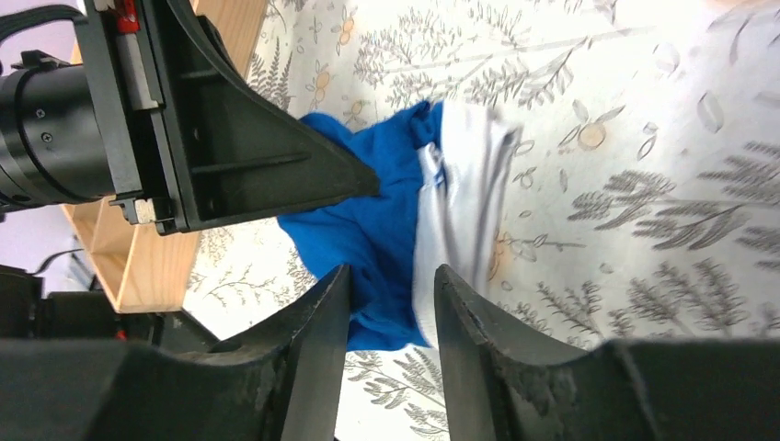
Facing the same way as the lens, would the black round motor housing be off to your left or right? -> Left.
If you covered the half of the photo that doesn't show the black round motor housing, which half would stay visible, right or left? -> Left.
